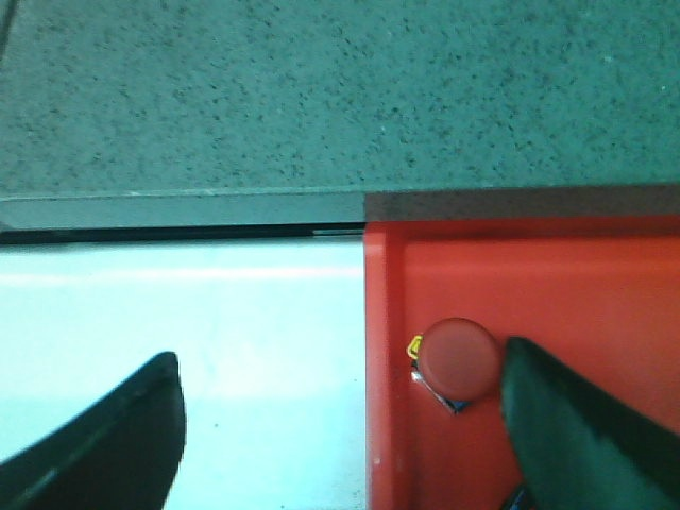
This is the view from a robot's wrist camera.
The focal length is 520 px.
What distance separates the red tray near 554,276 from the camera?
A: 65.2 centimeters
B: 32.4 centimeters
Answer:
B
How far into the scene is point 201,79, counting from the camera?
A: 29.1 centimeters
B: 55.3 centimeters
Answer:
A
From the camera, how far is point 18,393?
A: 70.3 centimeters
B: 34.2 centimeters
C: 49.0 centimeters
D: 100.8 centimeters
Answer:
B
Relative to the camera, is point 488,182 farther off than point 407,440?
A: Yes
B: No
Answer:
B
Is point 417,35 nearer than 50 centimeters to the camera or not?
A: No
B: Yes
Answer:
B
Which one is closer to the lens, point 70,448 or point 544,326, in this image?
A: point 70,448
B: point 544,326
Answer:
A
